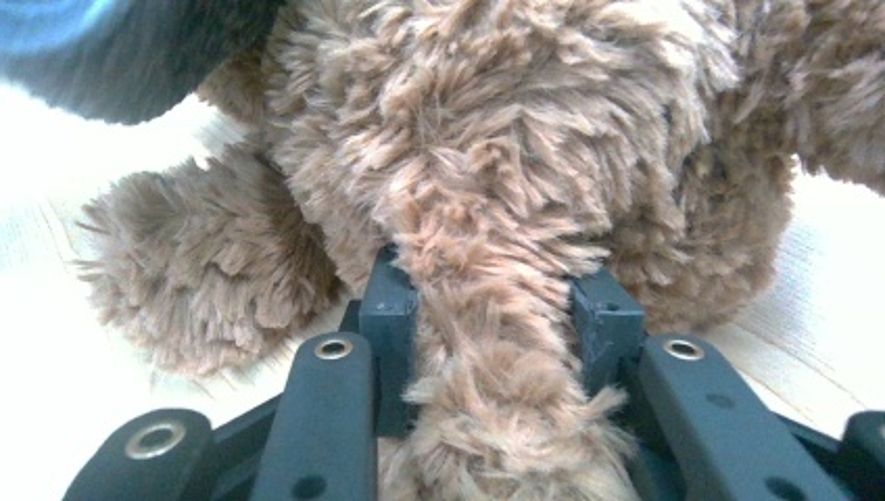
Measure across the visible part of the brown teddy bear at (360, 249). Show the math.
True size ≈ 17.5 cm
Opposite edges: (101, 249), (775, 249)
Apparent size = 775 - 101 = 674 px
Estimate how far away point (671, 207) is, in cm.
9.0
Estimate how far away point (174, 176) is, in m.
0.136
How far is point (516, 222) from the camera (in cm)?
8.3
